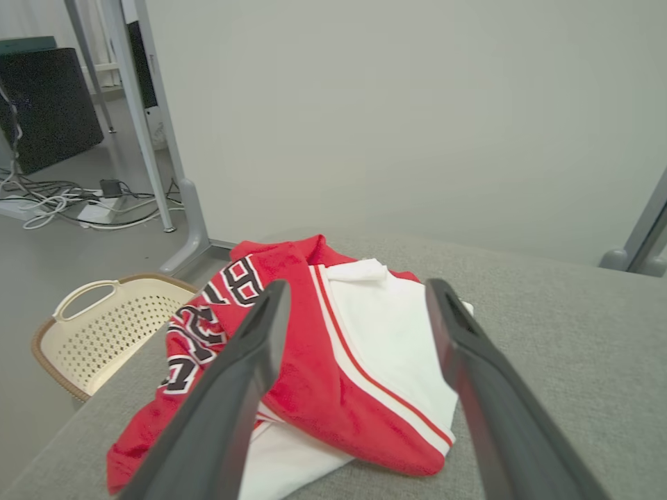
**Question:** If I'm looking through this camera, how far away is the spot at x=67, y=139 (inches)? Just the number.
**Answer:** 70.4

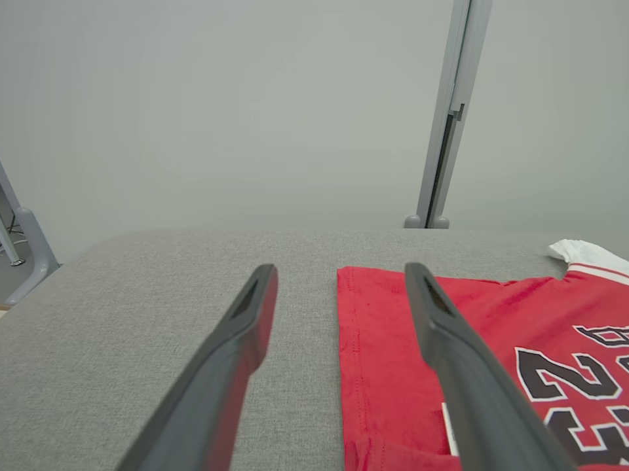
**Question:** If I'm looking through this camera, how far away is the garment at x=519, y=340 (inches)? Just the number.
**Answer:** 10.0

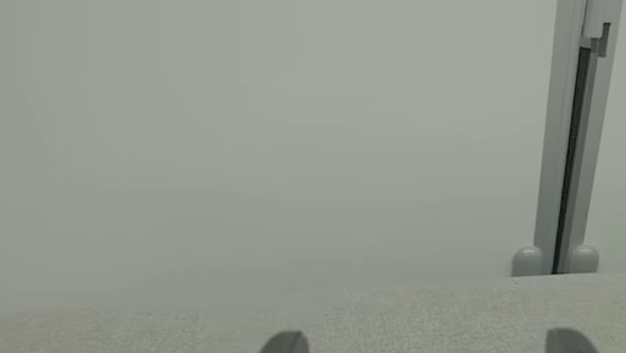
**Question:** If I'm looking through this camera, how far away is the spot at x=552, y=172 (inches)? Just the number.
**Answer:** 28.1

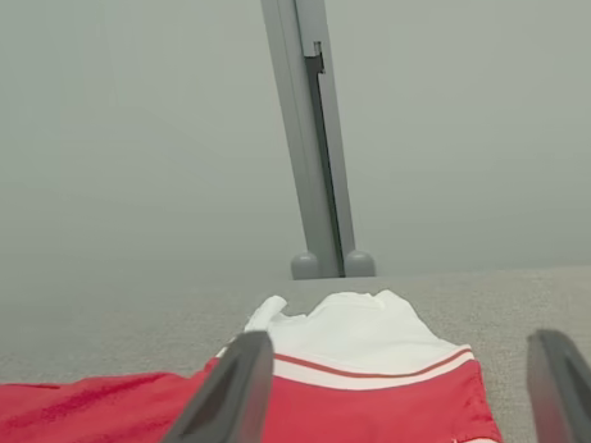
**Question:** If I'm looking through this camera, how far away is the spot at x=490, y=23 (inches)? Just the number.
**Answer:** 27.6

